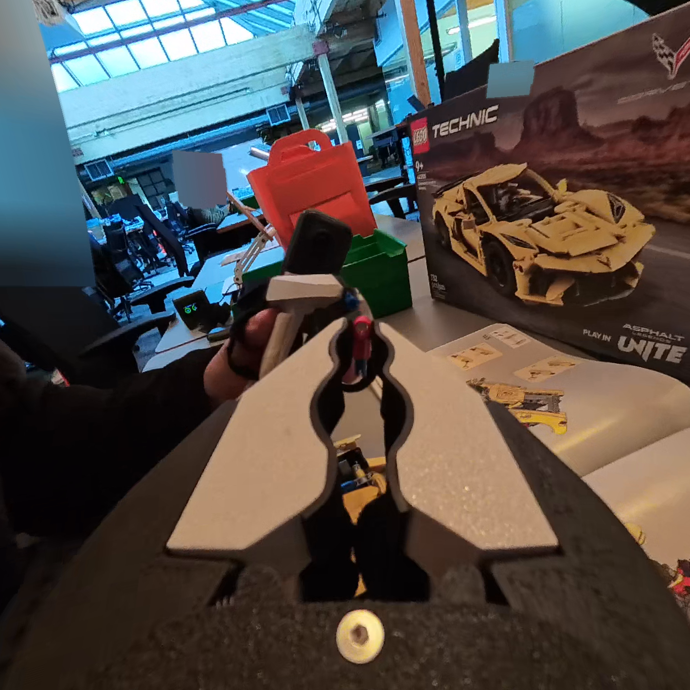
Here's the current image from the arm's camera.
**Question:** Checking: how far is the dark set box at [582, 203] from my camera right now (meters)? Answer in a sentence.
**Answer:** From where the picture was taken, the dark set box at [582, 203] is about 0.345 m away.

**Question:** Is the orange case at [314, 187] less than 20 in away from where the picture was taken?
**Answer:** no

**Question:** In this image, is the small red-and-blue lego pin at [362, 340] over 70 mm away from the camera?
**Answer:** yes

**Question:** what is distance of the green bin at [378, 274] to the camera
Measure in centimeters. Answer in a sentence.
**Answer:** The camera sees the green bin at [378, 274] at a depth of 60.7 cm.

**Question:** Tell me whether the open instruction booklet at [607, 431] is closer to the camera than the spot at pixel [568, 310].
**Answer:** yes

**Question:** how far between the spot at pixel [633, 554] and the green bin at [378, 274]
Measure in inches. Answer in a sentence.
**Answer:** Measured in 3D, the distance from the spot at pixel [633, 554] to the green bin at [378, 274] is 22.3 in.

